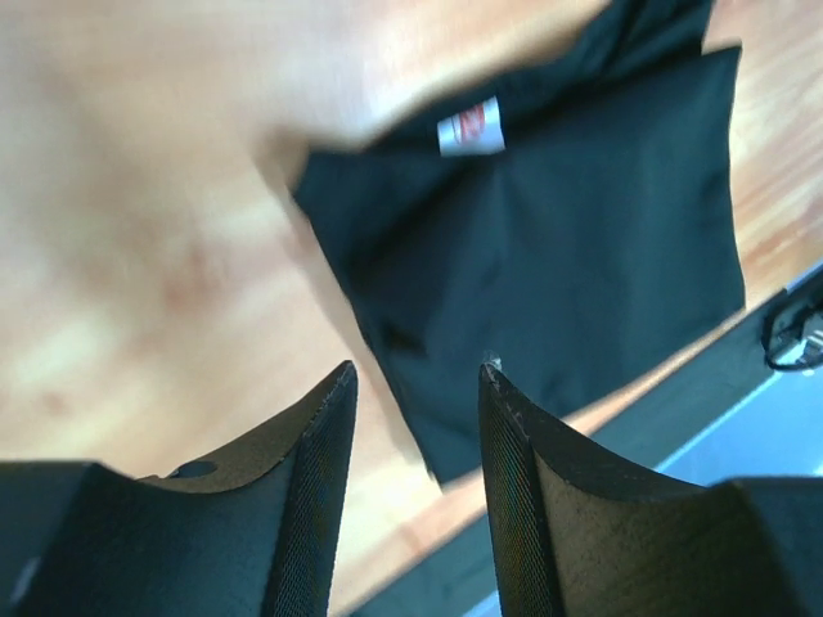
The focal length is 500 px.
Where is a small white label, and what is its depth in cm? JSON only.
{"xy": [470, 127], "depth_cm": 21.2}
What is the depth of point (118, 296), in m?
0.181
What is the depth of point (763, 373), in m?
0.482
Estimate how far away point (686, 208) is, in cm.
26.1
